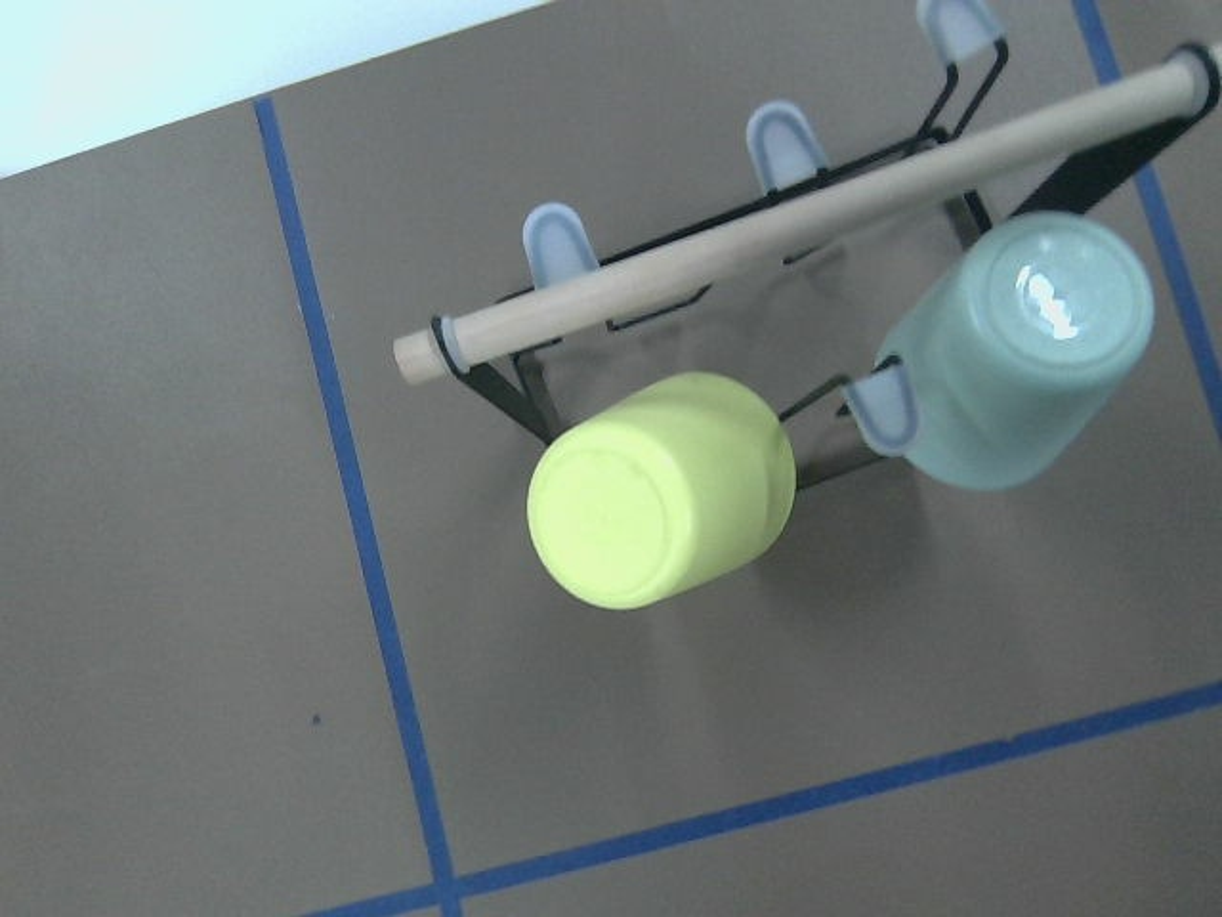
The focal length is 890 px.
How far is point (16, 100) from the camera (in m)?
0.57
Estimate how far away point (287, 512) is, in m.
0.44
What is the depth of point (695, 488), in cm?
25.9
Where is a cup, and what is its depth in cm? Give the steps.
Position in the image: (663, 491)
Edge pixels: (617, 404), (706, 582)
Apparent size = √((706 - 617)² + (582 - 404)²) = 199 px
Actual size ≈ 6.2 cm
Depth = focal length × actual size / apparent size = 890 × 6.2 / 199 = 27.7 cm
